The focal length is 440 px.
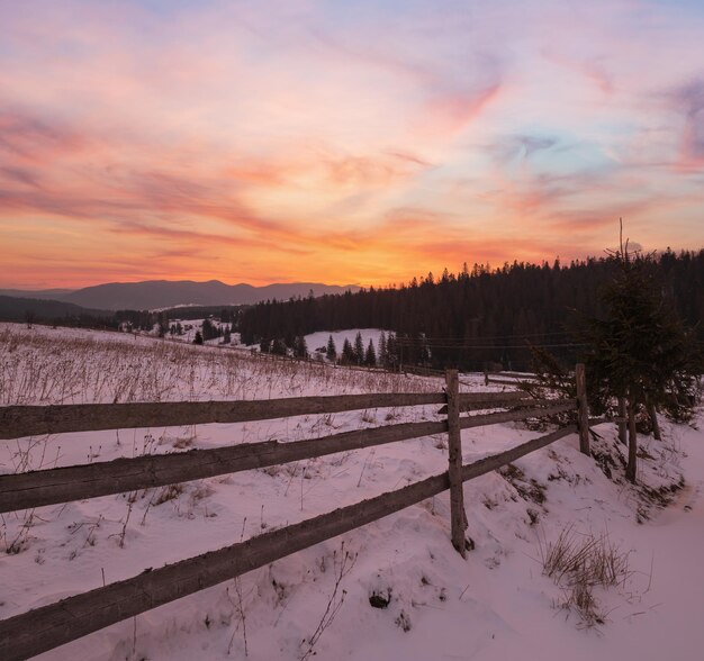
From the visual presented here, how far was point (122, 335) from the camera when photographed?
3216cm

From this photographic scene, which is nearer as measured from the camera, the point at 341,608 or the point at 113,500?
the point at 341,608

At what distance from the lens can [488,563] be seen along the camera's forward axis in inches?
201

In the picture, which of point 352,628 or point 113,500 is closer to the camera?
point 352,628

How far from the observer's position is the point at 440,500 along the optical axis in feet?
19.3

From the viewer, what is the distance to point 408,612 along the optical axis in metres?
4.01

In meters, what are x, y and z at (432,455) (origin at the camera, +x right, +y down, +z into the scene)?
(1.35, 2.10, 7.42)

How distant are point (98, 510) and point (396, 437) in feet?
9.86

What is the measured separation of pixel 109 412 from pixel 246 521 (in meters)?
2.52

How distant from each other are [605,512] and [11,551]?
8082 millimetres

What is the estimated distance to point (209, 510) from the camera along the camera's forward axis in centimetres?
462

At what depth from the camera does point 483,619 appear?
418 centimetres

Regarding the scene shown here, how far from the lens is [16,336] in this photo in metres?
16.7

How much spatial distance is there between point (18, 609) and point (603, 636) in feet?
16.1

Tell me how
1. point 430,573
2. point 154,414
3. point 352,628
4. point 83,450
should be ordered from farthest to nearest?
point 83,450 > point 430,573 > point 352,628 > point 154,414

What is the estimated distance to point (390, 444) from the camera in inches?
300

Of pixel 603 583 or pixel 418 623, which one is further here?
pixel 603 583

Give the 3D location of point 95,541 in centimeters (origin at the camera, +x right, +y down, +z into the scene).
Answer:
(-223, 183, 383)

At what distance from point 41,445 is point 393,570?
14.5 feet

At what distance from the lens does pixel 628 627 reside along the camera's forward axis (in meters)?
4.43

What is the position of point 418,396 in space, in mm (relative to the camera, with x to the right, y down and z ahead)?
(751, 738, 4961)

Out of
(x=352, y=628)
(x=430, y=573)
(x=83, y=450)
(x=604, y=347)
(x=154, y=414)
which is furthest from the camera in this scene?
(x=604, y=347)

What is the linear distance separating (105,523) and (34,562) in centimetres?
64
